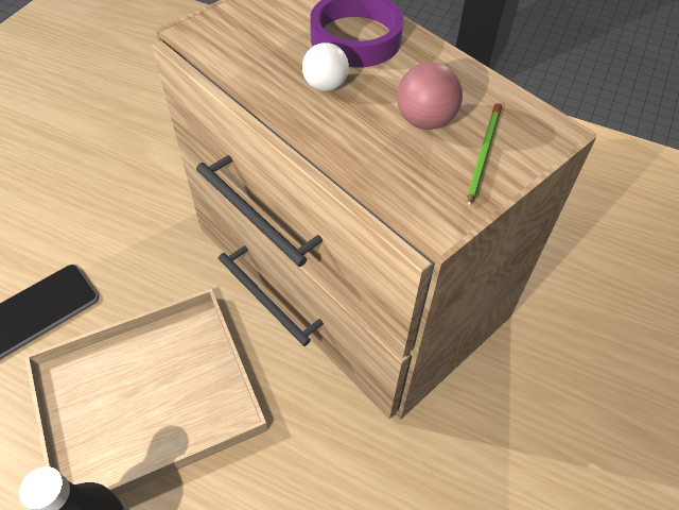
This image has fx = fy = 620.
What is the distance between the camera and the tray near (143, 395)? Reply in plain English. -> The depth of the tray near (143, 395) is 28.9 inches.
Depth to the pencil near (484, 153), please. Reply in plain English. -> The z-distance from the camera to the pencil near (484, 153) is 20.8 inches.
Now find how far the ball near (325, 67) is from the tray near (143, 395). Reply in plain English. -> Taking depth into account, the tray near (143, 395) and the ball near (325, 67) are 17.3 inches apart.
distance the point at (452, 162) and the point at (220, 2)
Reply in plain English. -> A string stretched from the point at (452, 162) to the point at (220, 2) would measure 12.7 inches.
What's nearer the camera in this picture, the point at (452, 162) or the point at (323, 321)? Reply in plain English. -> The point at (452, 162) and the point at (323, 321) differ in depth, and the closer of them is the point at (452, 162).
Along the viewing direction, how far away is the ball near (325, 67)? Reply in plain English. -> Measured from the camera, the ball near (325, 67) is 21.6 inches away.
